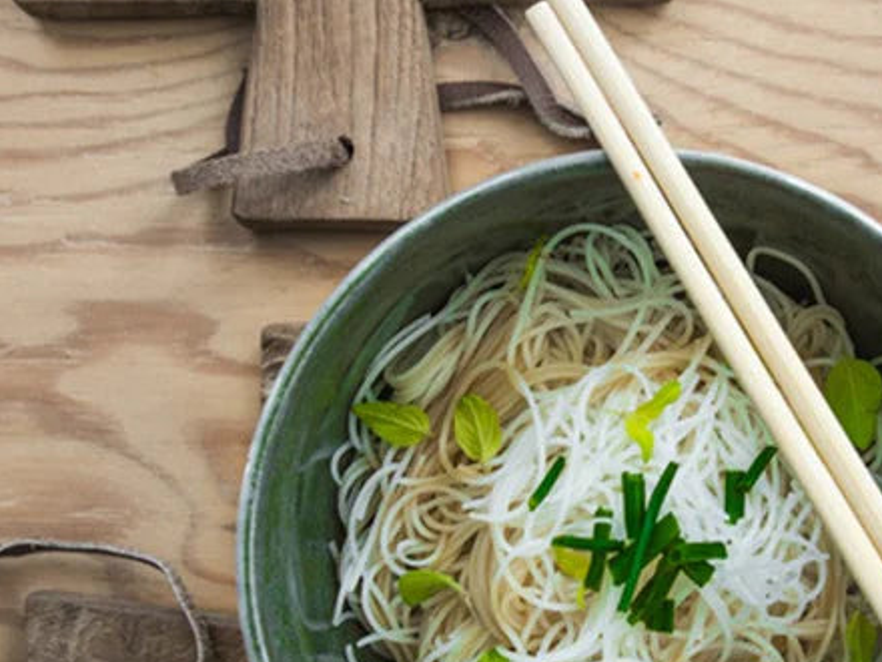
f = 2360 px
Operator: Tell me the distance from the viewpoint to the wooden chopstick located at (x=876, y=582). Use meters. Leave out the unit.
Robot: 0.403
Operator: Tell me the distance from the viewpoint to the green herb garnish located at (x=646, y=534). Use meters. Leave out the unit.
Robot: 0.435
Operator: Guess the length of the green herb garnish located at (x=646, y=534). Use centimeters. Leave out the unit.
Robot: 2.9
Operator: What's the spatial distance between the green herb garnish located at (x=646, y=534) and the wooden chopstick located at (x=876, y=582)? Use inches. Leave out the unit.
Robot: 2.0
